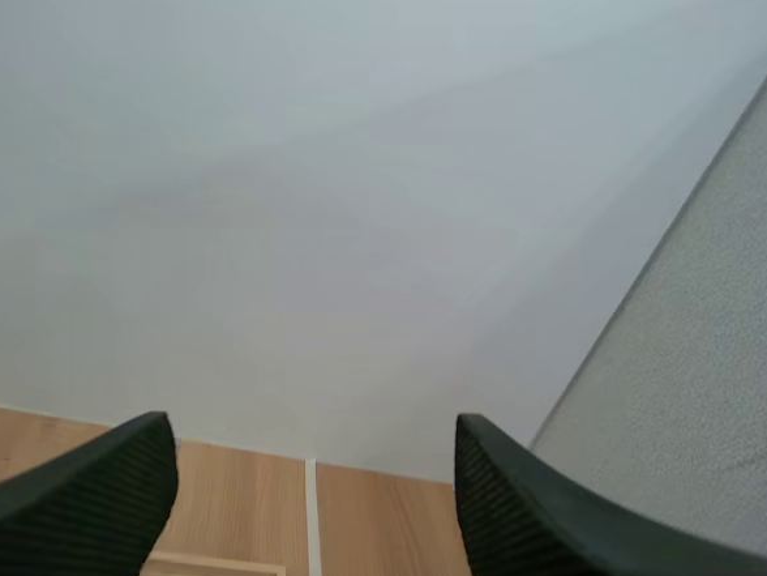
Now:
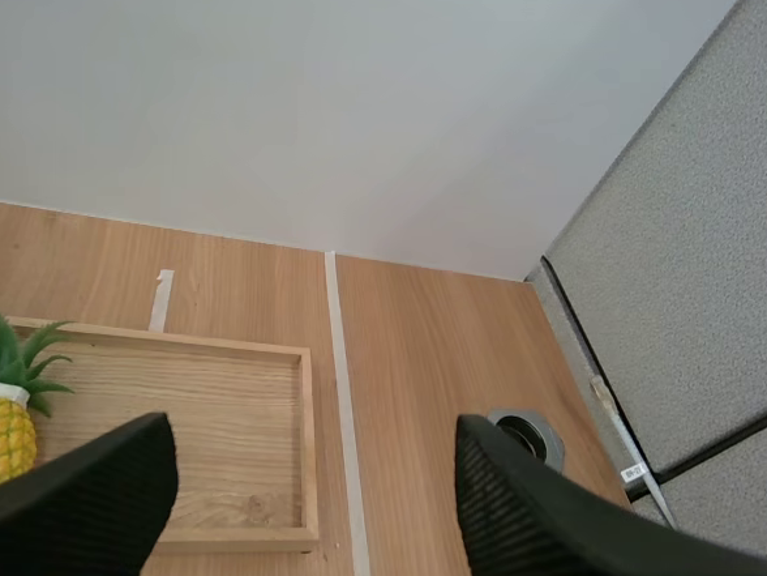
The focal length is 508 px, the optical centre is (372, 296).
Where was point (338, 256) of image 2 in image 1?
[319, 464]
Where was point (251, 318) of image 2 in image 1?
[229, 531]
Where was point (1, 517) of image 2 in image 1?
on the gripper
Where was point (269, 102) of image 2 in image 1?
[265, 329]
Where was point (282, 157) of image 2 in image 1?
[273, 374]
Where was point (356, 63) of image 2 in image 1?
[342, 300]
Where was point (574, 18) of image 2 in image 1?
[521, 271]
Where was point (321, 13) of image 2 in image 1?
[315, 264]
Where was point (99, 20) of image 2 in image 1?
[133, 265]
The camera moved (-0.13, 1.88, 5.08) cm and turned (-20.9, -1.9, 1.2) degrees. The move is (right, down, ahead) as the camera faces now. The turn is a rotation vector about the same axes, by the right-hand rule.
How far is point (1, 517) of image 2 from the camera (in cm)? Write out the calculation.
In image 1: it moves with the camera, so can't triangulate
Estimated depth ≈ 6.5 cm
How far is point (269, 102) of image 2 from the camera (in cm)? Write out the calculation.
In image 1: (265, 329)
Lens distortion: small
With the camera's turn undone = (265, 329) rotated by (20.9, 1.9, -1.2) degrees = (277, 142)
Disparity in y = 142 − 102 = 40 px
Pixels from centre = 142 − 296 = -154 px
Depth = (focal length × move down − pixels from centre × move ahead) / disparity = (508 × 1.88 − (-154) × 5.08) / 40 = (955.04 − (-782.32)) / 40 = 1737.36 / 40 = 43.4 cm
